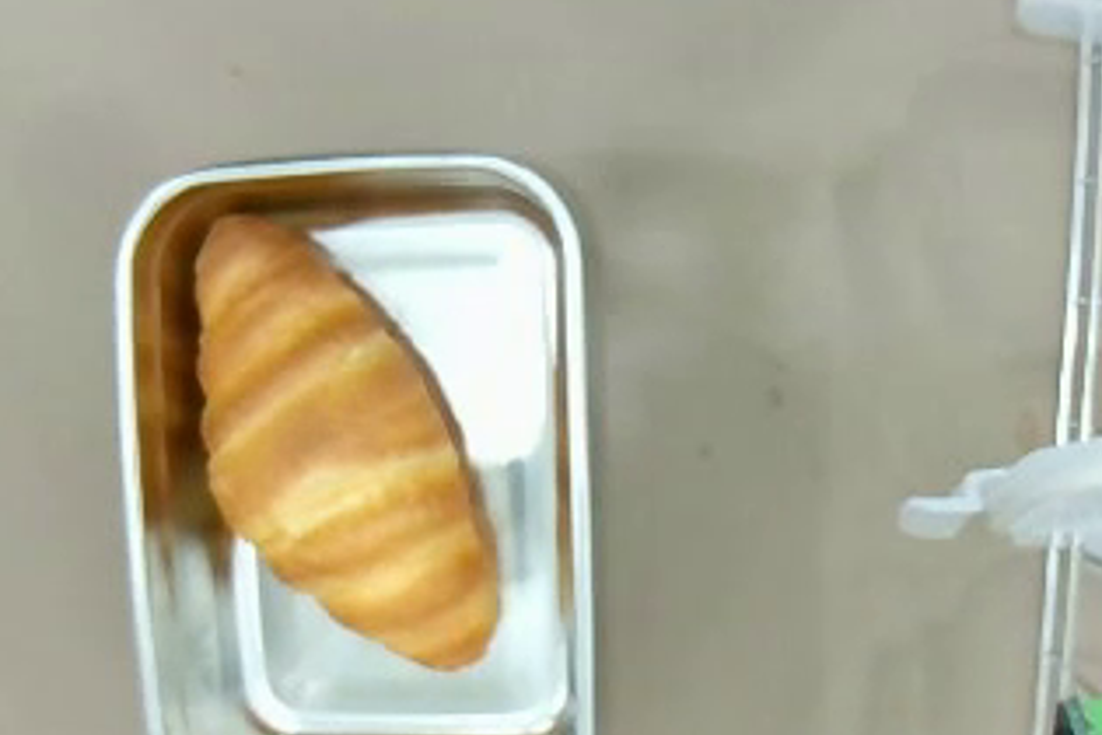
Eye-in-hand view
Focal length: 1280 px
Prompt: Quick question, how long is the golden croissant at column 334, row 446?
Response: about 13.1 centimetres

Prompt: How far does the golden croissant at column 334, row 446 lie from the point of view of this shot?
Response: about 33.6 centimetres

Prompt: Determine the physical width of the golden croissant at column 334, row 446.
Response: about 7.1 centimetres

